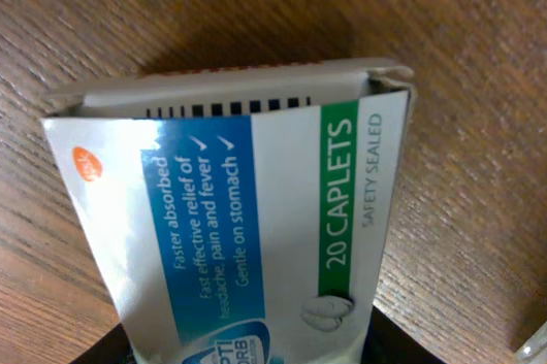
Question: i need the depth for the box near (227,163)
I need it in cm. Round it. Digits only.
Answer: 5

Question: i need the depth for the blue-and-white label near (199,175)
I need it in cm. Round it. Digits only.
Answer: 5

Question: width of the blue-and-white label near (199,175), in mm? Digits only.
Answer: 16

